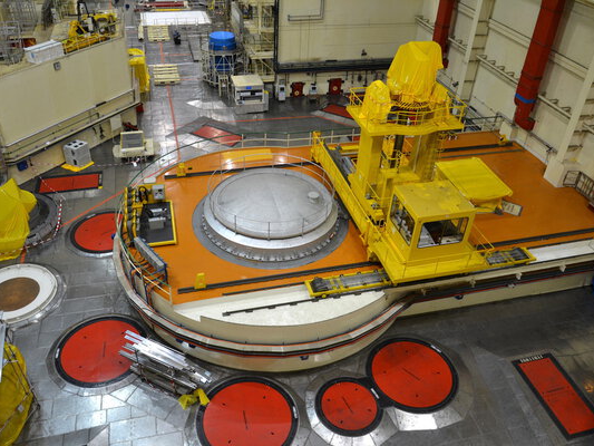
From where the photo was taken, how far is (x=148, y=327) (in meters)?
12.6

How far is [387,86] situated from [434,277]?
4.76 metres

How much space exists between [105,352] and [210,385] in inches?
106

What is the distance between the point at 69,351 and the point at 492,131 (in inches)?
606

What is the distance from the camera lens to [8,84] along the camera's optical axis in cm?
1581

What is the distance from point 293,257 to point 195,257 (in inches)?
92.8

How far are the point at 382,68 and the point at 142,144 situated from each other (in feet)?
40.0

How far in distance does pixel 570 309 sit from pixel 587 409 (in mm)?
3199

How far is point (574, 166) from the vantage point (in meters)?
15.2

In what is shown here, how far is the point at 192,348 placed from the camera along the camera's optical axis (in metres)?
11.4

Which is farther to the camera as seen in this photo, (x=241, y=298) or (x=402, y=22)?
(x=402, y=22)

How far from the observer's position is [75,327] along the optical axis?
1248 centimetres

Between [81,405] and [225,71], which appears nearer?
[81,405]

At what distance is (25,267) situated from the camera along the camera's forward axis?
14.1 metres

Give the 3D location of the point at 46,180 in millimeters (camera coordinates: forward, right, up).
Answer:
(17671, -8703, 1489)

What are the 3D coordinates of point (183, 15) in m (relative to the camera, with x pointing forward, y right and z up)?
(32.93, -7.34, 13.42)

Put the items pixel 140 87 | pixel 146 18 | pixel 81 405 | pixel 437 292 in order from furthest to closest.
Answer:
pixel 146 18, pixel 140 87, pixel 437 292, pixel 81 405

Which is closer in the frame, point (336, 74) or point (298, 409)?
point (298, 409)

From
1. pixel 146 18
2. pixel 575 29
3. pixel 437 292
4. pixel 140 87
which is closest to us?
pixel 437 292

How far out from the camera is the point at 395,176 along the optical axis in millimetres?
13131

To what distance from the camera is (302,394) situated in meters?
11.2

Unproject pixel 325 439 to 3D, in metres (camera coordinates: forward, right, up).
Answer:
(10.42, 0.59, -4.42)

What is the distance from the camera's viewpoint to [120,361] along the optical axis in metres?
11.7
